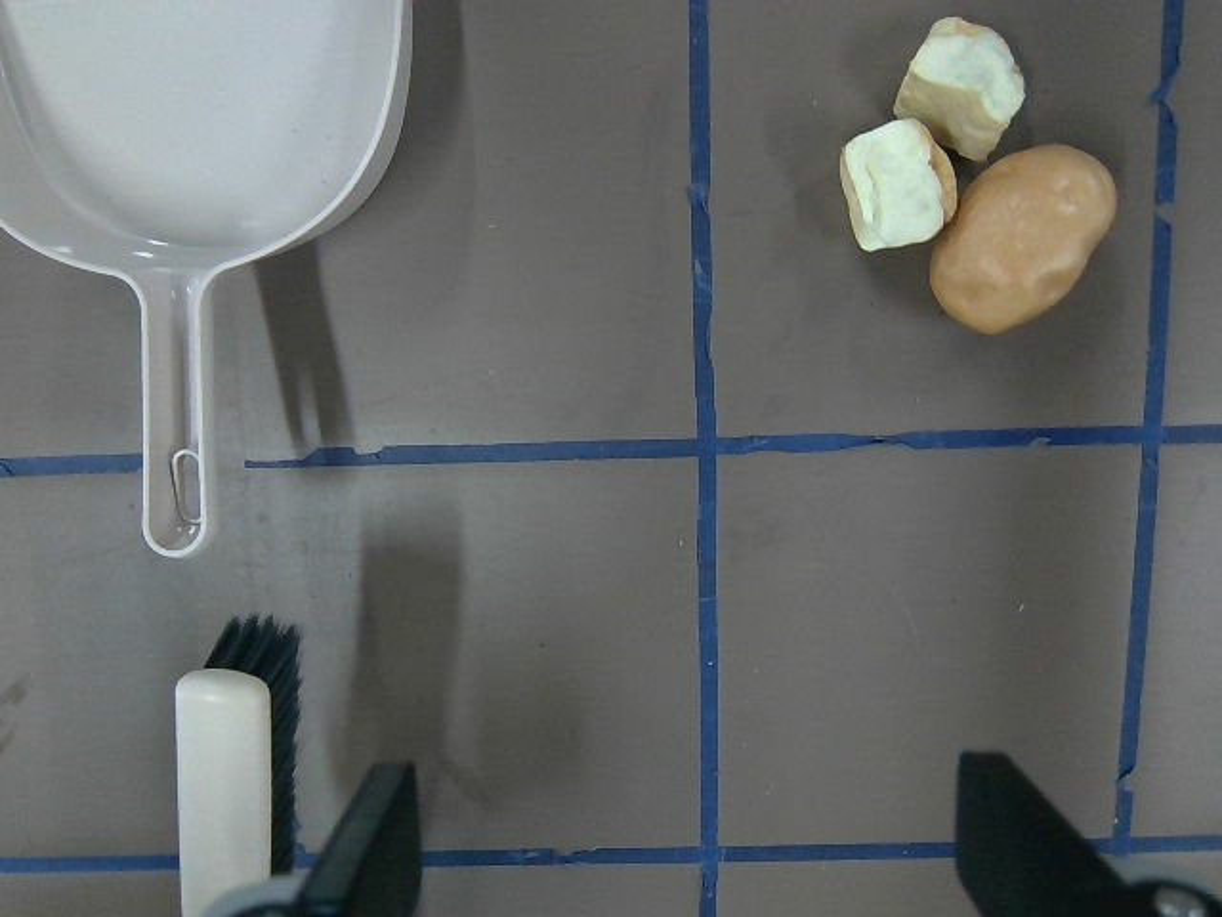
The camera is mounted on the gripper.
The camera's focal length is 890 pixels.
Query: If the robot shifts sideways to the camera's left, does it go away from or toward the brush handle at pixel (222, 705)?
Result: Toward.
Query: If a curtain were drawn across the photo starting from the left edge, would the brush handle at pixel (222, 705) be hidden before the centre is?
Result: Yes.
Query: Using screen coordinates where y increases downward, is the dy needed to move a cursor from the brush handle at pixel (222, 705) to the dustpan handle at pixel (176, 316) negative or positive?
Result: Negative.
